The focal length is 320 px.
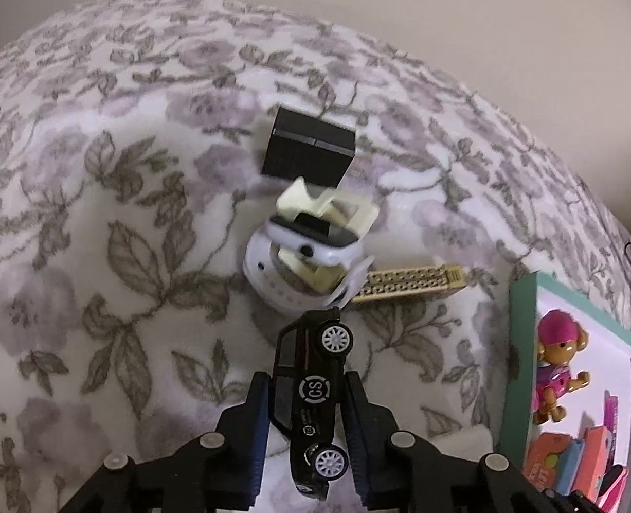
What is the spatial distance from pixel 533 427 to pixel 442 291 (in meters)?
0.13

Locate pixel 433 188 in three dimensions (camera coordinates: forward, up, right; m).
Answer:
(0.236, 0.056, 0.093)

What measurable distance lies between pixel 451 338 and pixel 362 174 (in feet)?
0.42

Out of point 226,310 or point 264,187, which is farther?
point 264,187

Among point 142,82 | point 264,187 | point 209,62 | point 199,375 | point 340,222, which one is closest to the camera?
point 199,375

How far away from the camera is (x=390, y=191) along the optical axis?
22.2cm

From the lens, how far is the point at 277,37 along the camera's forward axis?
1.010 feet

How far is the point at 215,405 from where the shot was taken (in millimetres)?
133

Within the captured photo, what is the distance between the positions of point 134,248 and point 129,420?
0.306 ft

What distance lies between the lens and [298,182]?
0.541ft

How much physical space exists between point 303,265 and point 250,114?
5.30 inches

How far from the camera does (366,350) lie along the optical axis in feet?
0.54

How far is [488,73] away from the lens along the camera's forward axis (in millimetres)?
350

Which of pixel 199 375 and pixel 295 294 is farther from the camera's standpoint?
pixel 295 294

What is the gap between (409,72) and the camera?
33.3 centimetres

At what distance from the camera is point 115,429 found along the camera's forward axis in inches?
4.44

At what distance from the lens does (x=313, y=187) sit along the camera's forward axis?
20.4cm

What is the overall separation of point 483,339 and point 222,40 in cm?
38.1

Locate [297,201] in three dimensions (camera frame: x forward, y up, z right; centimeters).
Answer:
(16.5, 2.9, -0.9)

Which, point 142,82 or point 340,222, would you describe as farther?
point 142,82

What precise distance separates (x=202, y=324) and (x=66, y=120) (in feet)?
0.74

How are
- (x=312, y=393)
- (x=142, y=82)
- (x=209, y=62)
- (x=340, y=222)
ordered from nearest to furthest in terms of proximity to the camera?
(x=312, y=393), (x=340, y=222), (x=142, y=82), (x=209, y=62)

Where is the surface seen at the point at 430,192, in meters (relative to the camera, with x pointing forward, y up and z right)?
(0.233, 0.052, 0.089)
